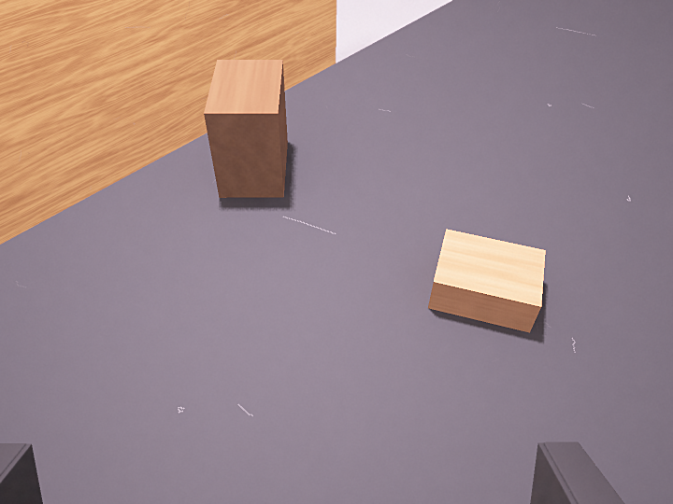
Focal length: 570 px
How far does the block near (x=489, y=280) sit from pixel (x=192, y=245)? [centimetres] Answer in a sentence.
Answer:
The segment joining pixel (x=192, y=245) and the block near (x=489, y=280) has a length of 14.8 centimetres.
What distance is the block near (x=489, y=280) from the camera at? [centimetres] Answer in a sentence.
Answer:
In this image, the depth of the block near (x=489, y=280) is roughly 25.4 centimetres.
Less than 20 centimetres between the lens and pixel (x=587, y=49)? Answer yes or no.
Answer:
no
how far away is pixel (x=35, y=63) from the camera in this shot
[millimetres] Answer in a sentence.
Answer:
Measured from the camera, pixel (x=35, y=63) is 581 millimetres away.
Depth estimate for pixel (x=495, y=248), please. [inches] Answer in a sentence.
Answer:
From where the picture was taken, pixel (x=495, y=248) is about 10.5 inches away.
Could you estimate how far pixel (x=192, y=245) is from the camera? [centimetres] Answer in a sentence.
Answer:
The estimated depth of pixel (x=192, y=245) from the camera is 29.3 centimetres.
